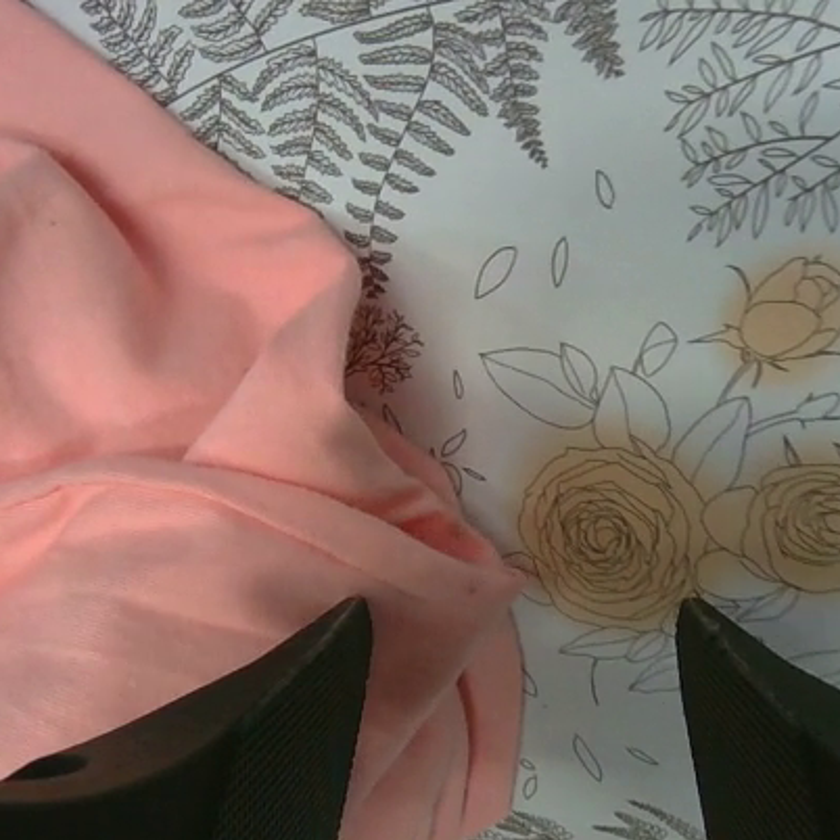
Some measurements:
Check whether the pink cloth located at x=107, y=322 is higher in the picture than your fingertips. Yes.
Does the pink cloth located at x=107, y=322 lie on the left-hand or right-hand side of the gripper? Left.
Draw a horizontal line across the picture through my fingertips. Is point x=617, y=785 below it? Yes.
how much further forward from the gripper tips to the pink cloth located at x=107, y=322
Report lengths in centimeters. 5.3cm.
